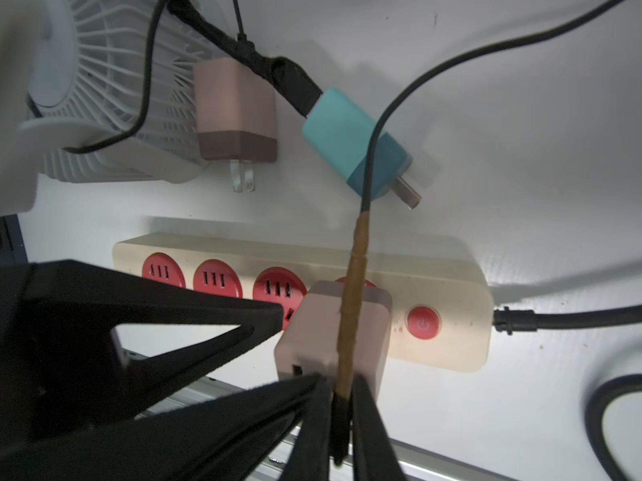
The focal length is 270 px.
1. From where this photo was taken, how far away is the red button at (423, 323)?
around 5.3 inches
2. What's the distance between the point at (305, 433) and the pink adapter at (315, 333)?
around 1.5 inches
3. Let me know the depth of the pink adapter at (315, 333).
around 4.1 inches
